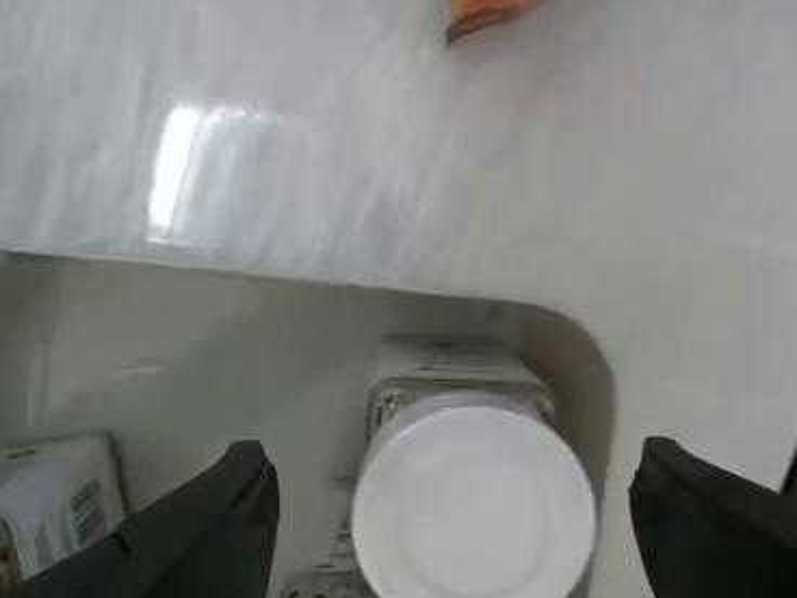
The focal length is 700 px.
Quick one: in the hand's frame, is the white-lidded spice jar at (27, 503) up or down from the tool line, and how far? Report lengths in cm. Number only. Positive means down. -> 4
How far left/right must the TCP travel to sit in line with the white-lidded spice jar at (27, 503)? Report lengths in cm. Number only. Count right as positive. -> -10
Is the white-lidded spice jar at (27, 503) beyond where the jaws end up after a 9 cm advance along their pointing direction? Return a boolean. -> false
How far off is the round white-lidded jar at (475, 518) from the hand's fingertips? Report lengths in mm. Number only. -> 26
